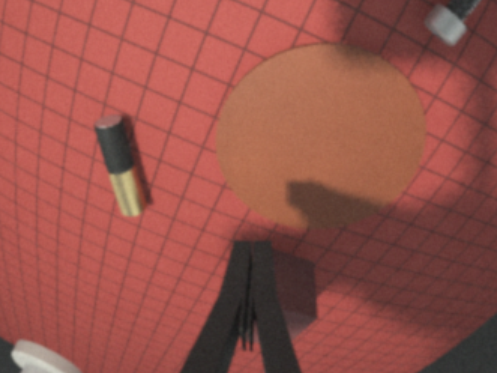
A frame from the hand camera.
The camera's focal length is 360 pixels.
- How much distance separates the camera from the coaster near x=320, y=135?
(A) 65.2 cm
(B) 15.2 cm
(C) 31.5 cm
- (B) 15.2 cm
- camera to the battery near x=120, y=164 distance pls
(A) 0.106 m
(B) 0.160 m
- (B) 0.160 m
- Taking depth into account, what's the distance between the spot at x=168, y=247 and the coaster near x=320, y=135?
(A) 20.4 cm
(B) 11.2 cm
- (B) 11.2 cm
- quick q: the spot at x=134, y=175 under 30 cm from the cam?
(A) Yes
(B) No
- (A) Yes
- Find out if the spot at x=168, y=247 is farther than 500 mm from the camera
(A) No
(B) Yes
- (A) No
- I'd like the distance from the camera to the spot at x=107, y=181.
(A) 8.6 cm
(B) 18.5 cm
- (B) 18.5 cm
